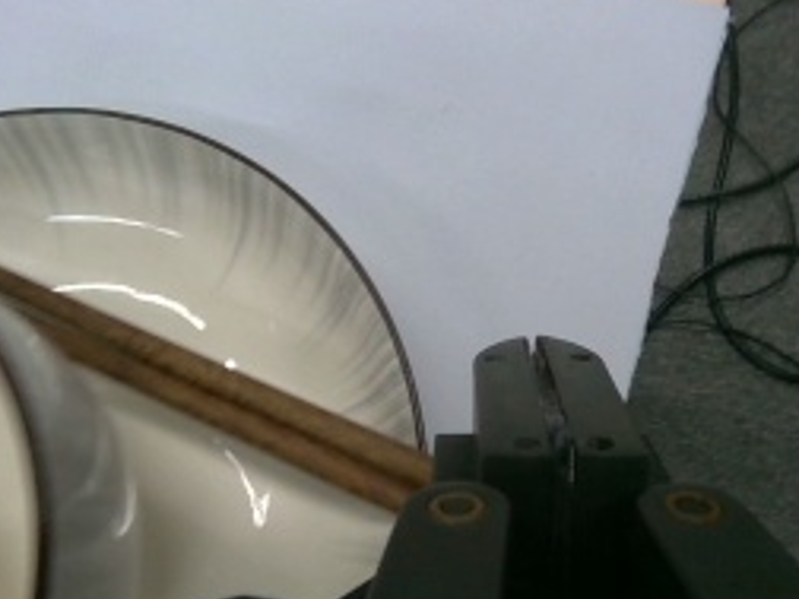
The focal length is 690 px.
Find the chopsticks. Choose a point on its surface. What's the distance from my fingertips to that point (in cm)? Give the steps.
Where the fingertips would meet: pixel (528, 397), depth ≈ 11.2 cm
Chopsticks: pixel (169, 375), depth ≈ 15.6 cm
Ahead = object depth − fingertip depth = 15.6 − 11.2 = 4.4 cm
Right of the fingertips ≈ -7.8 cm
Down from the fingertips ≈ -0.2 cm
Straight-line distance = √(ahead² + right² + down²) = √(4.4² + (-7.8)² + (-0.2)²) = 9.0 cm
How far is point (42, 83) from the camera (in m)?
0.201
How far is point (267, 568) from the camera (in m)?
0.155
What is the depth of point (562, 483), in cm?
8.0
